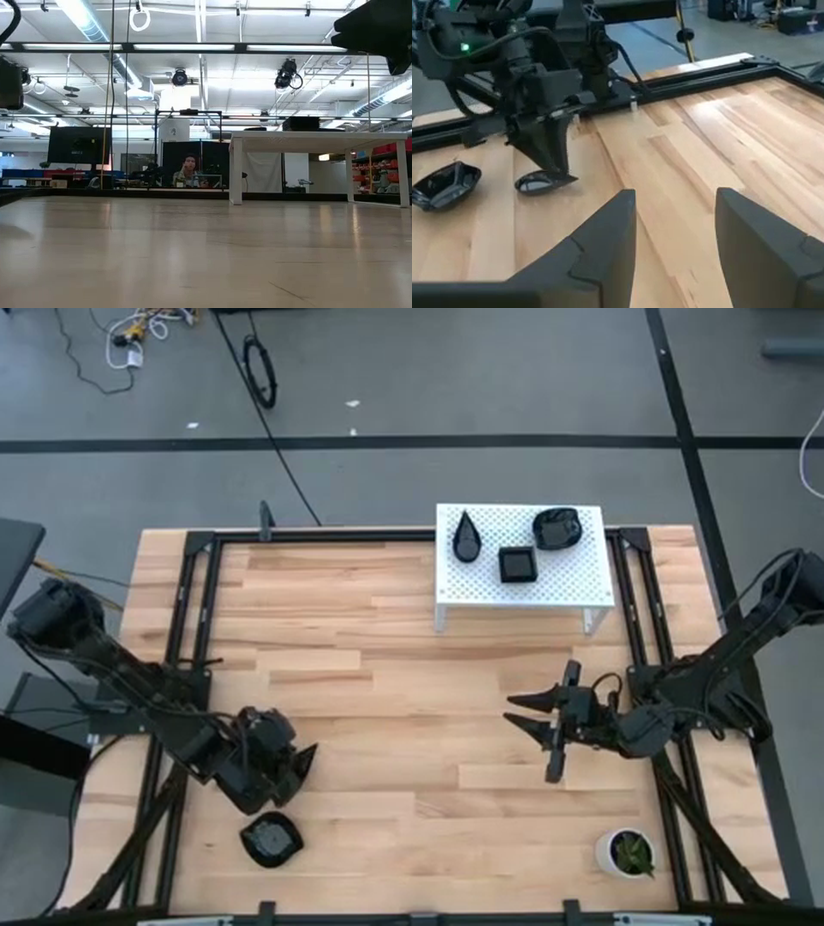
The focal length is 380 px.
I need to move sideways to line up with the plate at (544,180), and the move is 13.8 cm left.
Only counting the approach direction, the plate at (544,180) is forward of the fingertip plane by 34.0 cm.
